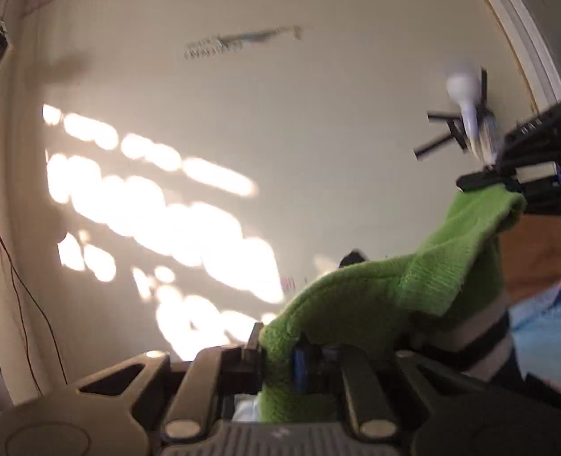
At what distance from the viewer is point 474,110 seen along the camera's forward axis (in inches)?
22.04

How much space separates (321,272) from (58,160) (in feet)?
1.903

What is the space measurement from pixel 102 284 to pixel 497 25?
1178 mm

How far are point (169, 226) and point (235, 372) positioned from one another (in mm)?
529

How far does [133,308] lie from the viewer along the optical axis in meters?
0.576

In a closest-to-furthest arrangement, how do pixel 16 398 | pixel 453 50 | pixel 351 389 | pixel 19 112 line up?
pixel 351 389 < pixel 16 398 < pixel 19 112 < pixel 453 50

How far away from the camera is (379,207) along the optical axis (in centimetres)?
61.2

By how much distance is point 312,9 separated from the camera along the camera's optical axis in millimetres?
616

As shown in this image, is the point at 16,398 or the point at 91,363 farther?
the point at 91,363

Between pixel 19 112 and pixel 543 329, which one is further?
pixel 19 112

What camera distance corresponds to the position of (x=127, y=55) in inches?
22.96

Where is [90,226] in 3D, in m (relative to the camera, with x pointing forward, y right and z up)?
(0.573, -0.369, 0.009)

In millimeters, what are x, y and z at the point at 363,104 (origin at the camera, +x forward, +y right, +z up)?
(616, 164, 248)

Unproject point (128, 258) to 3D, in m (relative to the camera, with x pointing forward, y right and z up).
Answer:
(0.578, -0.286, -0.054)

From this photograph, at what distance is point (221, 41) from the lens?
599 mm

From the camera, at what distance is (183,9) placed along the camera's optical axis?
59.5 centimetres

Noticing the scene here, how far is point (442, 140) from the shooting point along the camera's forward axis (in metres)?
0.623

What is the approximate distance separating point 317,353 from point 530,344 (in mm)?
578

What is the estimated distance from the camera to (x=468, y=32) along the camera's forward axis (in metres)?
0.647

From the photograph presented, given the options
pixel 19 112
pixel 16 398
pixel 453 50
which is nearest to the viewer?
pixel 16 398

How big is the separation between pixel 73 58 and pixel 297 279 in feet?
2.278

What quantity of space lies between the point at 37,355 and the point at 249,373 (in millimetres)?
694
